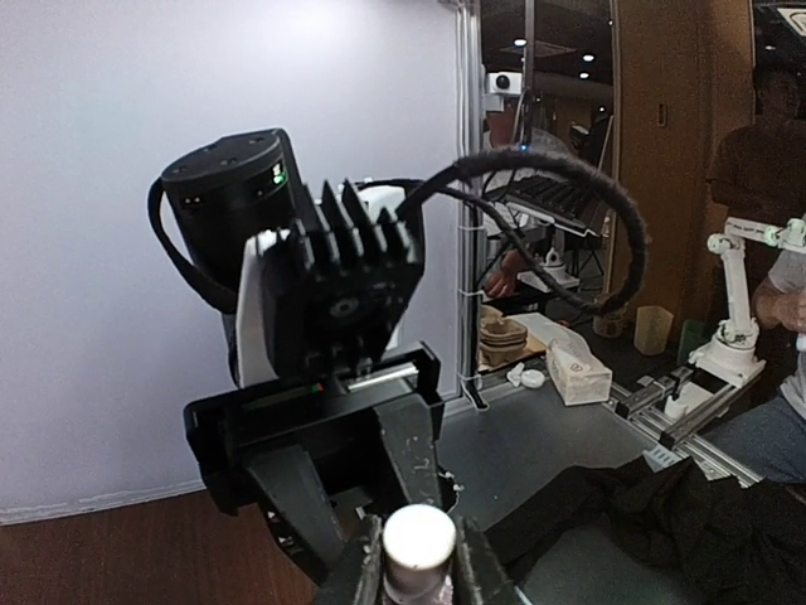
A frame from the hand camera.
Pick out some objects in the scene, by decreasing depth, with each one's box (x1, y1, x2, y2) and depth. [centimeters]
- white plastic object: [633, 306, 674, 357], 236.1 cm
- white plastic object: [506, 363, 525, 388], 85.4 cm
- white plastic object: [520, 371, 547, 389], 83.9 cm
- white tissue box: [547, 331, 612, 406], 73.9 cm
- white plastic object: [689, 333, 766, 388], 73.0 cm
- white plastic object: [664, 396, 688, 421], 70.1 cm
- black keyboard: [489, 175, 607, 237], 63.9 cm
- white plastic object: [642, 444, 683, 473], 60.1 cm
- white camera: [485, 72, 524, 97], 59.6 cm
- black cloth: [486, 459, 806, 605], 36.0 cm

